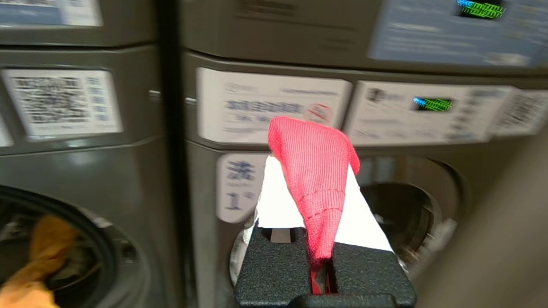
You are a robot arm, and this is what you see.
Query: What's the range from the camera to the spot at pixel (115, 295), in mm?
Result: 671 millimetres
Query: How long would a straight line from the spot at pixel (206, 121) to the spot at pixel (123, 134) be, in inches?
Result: 4.7 inches
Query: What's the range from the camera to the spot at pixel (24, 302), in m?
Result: 0.669 metres
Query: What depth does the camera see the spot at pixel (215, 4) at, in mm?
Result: 324 millimetres
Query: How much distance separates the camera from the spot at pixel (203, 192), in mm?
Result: 489 millimetres
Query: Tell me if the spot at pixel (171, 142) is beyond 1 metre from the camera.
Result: no
